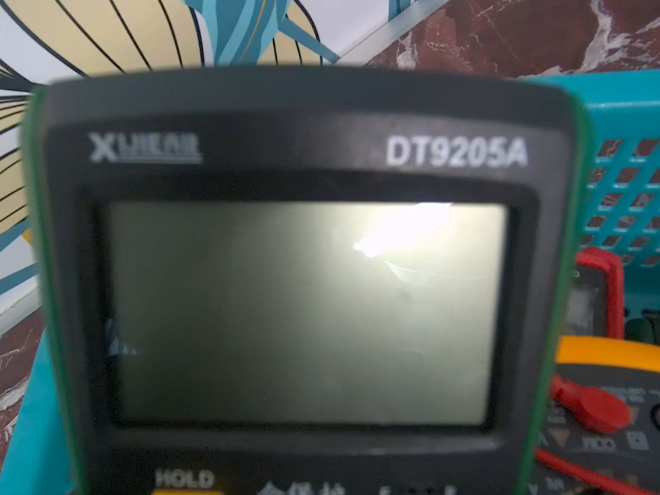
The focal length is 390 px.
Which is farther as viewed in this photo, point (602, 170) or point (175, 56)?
point (175, 56)

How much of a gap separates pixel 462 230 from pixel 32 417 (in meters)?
0.166

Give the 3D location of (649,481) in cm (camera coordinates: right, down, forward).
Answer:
(8.5, 5.9, 11.3)

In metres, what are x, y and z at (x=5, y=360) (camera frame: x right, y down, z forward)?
(-0.243, 0.079, 0.269)

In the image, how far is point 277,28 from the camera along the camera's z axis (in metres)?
0.277

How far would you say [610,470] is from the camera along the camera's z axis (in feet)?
0.377

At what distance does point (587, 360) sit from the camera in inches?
5.08

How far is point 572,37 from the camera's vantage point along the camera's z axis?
0.273 metres

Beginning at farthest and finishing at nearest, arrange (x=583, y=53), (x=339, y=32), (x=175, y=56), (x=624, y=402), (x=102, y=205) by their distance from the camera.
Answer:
(x=339, y=32), (x=583, y=53), (x=175, y=56), (x=624, y=402), (x=102, y=205)

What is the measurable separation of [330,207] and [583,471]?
110mm

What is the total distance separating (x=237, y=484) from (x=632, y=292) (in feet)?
0.748

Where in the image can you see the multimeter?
(300, 306)

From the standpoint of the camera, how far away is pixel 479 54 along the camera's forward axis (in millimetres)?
282

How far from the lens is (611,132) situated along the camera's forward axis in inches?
5.78

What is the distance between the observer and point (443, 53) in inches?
11.30

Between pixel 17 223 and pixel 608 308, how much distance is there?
346mm

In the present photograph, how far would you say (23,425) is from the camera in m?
0.136

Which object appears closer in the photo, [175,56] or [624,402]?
[624,402]
